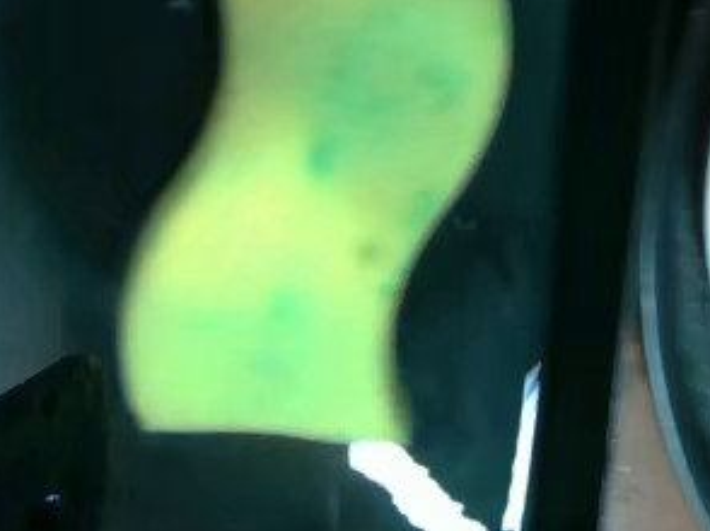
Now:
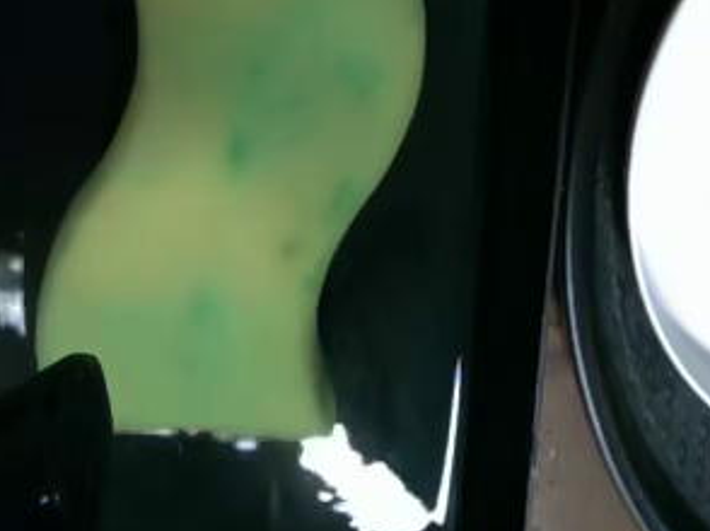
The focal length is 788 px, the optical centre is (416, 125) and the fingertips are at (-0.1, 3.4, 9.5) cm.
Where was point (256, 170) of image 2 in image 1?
[337, 174]
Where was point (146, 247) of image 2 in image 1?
[226, 248]
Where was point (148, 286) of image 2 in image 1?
[227, 286]
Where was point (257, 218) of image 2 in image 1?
[336, 221]
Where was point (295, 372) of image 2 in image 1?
[370, 377]
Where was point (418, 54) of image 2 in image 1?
[503, 61]
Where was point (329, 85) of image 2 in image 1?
[410, 91]
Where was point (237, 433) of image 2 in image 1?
[310, 434]
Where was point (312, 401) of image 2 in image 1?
[387, 406]
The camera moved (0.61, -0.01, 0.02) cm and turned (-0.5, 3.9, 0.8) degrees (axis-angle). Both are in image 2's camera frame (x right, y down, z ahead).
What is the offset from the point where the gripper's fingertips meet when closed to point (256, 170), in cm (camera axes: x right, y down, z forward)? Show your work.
Same point in image 1: (337, 174)
Lens distortion: small
Corrected for the turn = (337, 174) rotated by (0.5, -3.9, -0.8) degrees = (283, 169)
Shift in x = 283 - 256 = 27 px
Pixels from centre = 283 - 416 = -133 px
Depth = (focal length * move right - pixels from centre * move ahead) / shift = (788 * 0.61 - (-133) * 0.02) / 27 = (480.68 - (-2.66)) / 27 = 483.34 / 27 = 17.9 cm
Right of the camera = (x - centre x) * depth / focal length = (256 - 416) * 17.9 / 788 = -3.6 cm
Down from the camera = (y - centre y) * depth / focal length = (170 - 125) * 17.9 / 788 = 1.0 cm
Offset = (right, down, depth) - fingertips = (-3.6, 1.0, 17.9) - (-0.1, 3.4, 9.5) = (-3.5, -2.4, 8.4) cm
Between the fingers? no
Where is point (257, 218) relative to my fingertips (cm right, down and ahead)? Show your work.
Same point in image 1: (336, 221)
Lens distortion: small
Corrected for the turn = (336, 221) rotated by (0.5, -3.9, -0.8) degrees = (283, 216)
Shift in x = 283 - 257 = 26 px
Pixels from centre = 283 - 416 = -133 px
Depth = (focal length * move right - pixels from centre * move ahead) / shift = (788 * 0.61 - (-133) * 0.02) / 26 = (480.68 - (-2.66)) / 26 = 483.34 / 26 = 18.6 cm
Right of the camera = (x - centre x) * depth / focal length = (257 - 416) * 18.6 / 788 = -3.8 cm
Down from the camera = (y - centre y) * depth / focal length = (218 - 125) * 18.6 / 788 = 2.2 cm
Offset = (right, down, depth) - fingertips = (-3.8, 2.2, 18.6) - (-0.1, 3.4, 9.5) = (-3.7, -1.2, 9.1) cm
Between the fingers? no
